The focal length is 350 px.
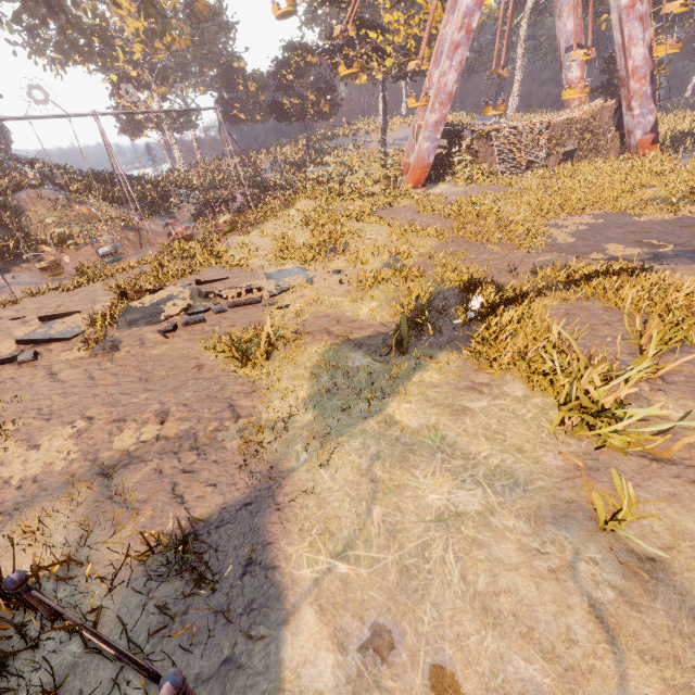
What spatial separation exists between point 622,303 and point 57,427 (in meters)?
11.4

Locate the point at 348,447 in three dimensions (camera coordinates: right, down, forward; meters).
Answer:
(0.01, 1.46, 5.06)

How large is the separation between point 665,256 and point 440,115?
659 inches

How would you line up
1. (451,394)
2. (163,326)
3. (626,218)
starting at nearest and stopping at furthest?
(451,394) < (163,326) < (626,218)

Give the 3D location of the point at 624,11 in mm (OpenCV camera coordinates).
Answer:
(15532, -18815, 19453)

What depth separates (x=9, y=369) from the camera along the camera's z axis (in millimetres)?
8859

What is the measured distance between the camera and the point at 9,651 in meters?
3.37

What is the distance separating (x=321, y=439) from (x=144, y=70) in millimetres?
58755

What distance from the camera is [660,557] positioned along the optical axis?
3.54 m

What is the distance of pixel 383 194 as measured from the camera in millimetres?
21906

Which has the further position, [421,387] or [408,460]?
[421,387]

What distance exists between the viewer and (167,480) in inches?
193

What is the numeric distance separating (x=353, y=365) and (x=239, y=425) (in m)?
2.41

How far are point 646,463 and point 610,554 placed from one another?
151 centimetres

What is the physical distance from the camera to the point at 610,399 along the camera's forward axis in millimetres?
4770

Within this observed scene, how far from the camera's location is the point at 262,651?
3.31 metres

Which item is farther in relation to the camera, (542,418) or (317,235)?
(317,235)

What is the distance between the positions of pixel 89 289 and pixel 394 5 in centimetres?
4234

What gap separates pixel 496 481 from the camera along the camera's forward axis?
4418mm

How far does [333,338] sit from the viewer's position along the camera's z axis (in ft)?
26.5

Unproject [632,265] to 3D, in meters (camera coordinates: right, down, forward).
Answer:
(7.54, -2.17, 9.20)

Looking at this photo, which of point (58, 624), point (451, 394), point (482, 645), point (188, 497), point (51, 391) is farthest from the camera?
point (51, 391)

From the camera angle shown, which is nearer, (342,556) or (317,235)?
(342,556)
